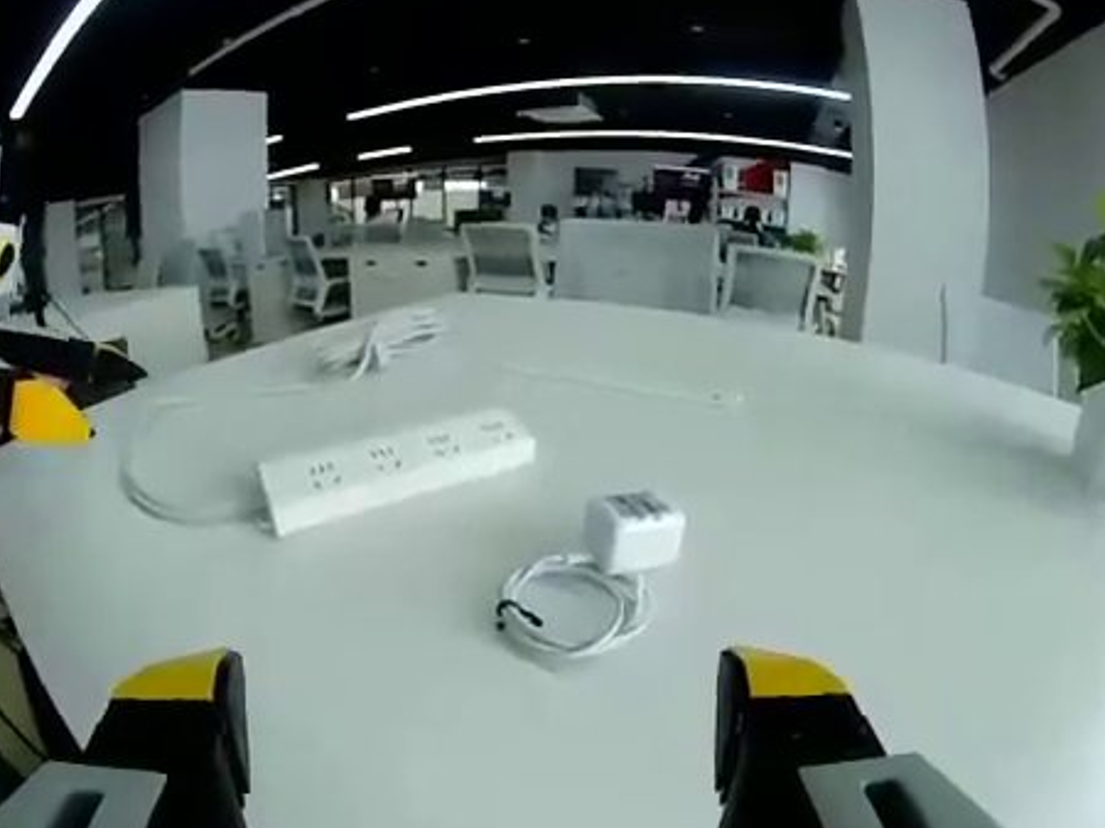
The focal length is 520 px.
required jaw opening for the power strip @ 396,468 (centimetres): 4.7
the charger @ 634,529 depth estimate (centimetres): 25.8
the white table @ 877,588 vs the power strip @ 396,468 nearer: white table
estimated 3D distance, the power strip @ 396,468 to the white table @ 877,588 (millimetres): 328
